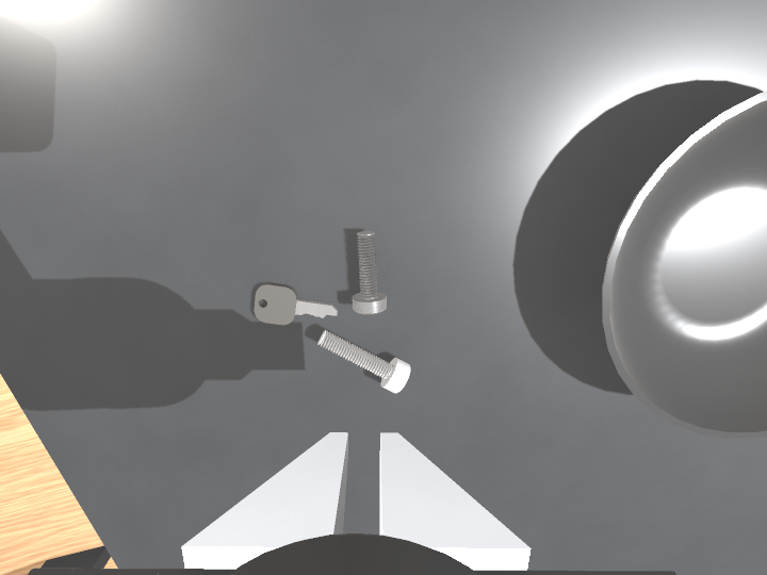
**Question:** my fingertips and the bolt seen at <369, 281>: how far apart?
**Answer:** 7.2 cm

**Question:** Is the arm lined up on the key seen at <287, 305>, give or take 1.8 cm?
**Answer:** No

**Question:** How far is the bowl seen at <697, 281> displaced sideways from the gripper fingers?
**Answer:** 14.9 cm right

**Question:** If the gripper moves 10 cm in the direction it points, is it still short of the bolt seen at <386, 370>, or not?
**Answer:** No

**Question:** How far does the TCP still need to travel forward to reach the level of the spot at pixel <278, 267>?
**Answer:** 7.4 cm

**Question:** Along the hand's own axes, what displacement gets it to the spot at pixel <296, 195>?
**Answer:** 3.0 cm left, 6.8 cm up, 7.5 cm forward

**Question:** Straight-line distance, gripper fingertips to the spot at pixel <523, 266>?
**Answer:** 11.0 cm

**Question:** Give the horizontal offset in the image from the fingertips to the bolt seen at <386, 370>.
**Answer:** 0.8 cm right

